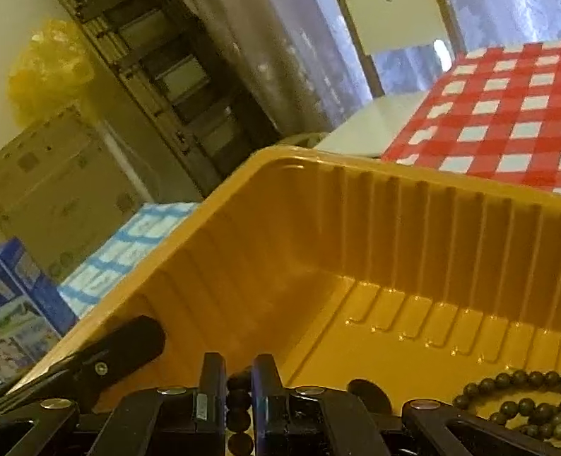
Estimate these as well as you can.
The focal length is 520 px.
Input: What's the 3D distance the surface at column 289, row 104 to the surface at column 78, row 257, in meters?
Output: roughly 1.12 meters
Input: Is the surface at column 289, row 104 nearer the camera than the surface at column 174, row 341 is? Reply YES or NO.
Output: NO
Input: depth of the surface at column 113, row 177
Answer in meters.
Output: roughly 1.53 meters
